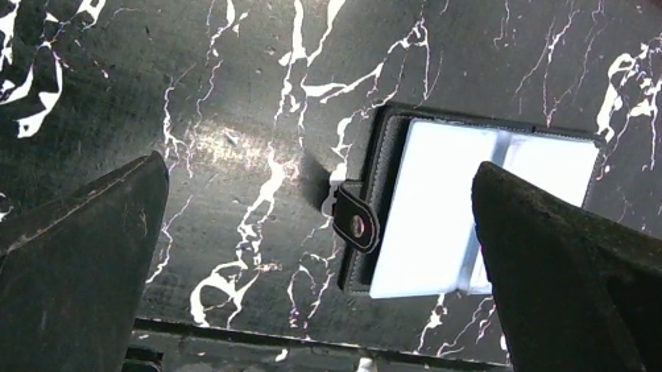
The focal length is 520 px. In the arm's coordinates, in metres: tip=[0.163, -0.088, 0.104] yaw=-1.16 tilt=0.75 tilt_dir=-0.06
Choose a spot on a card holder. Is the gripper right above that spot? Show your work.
Card holder: pixel (354, 205)
Where the gripper would land: (241, 110)
Gap right in the image ~ 0.044 m
Gap up in the image ~ -0.042 m
Image right, in the arm's axes = (cos(yaw), sin(yaw)) = (cos(-1.16), sin(-1.16)) = (0.399, -0.917)
Image up, in the arm's axes = (-sin(yaw), cos(yaw)) = (0.917, 0.399)
Move = gap right * image right + gap up * image up = 0.044 * (0.399, -0.917) + (-0.042) * (0.917, 0.399) = (-0.021, -0.057) m
New position = tip + move = (0.163, -0.088) + (-0.021, -0.057) = (0.142, -0.145) m
Length of the move = sqrt((-0.021)**2 + (-0.057)**2) = 0.061 m
Lined up (within 0.02 m)? 0.061 >= 0.02, so no
